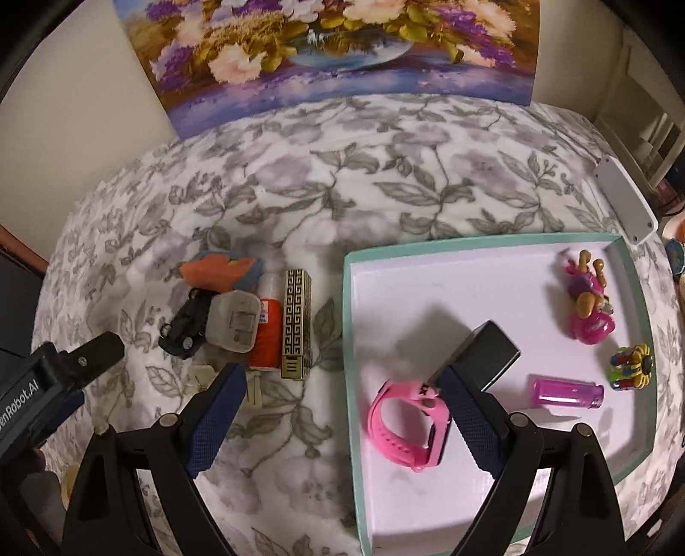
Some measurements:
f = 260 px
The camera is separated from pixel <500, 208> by 20.6 cm.
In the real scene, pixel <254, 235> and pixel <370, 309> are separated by 12.9 cm, point to point.
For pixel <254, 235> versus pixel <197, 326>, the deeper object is pixel <254, 235>.
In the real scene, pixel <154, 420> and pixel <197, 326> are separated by 12.0 cm, point to point.
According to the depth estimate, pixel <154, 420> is 18.8 cm from the camera.
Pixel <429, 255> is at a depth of 18.6 cm.
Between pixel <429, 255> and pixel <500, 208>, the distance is 10.2 cm.
